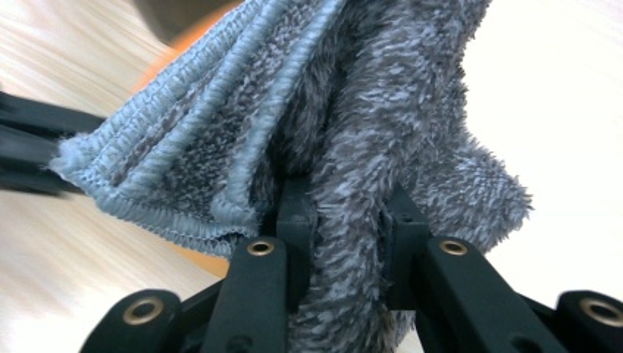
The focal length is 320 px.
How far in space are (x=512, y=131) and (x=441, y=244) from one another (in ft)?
0.72

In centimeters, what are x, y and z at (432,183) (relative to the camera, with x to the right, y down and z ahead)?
(4.0, 0.2, 10.4)

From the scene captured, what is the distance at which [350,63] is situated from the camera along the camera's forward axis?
88 mm

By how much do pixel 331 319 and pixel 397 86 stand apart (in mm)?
60

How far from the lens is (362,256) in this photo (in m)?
0.08

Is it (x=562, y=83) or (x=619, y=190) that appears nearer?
(x=619, y=190)

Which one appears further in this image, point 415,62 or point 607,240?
point 607,240

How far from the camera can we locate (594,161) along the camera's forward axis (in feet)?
0.78

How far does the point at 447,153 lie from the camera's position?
11.1cm

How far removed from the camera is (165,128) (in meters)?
0.07

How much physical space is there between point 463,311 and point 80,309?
20.0 cm

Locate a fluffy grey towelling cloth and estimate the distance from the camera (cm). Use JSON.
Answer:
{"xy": [353, 125], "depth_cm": 8.4}

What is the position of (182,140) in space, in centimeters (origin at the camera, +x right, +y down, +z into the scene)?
(-2.9, -0.8, 7.3)

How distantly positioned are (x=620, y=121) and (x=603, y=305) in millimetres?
289

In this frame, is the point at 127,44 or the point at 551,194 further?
the point at 127,44

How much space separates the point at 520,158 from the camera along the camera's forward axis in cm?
23.4

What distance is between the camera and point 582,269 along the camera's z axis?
20.4cm

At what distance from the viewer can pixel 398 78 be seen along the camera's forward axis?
0.08 m
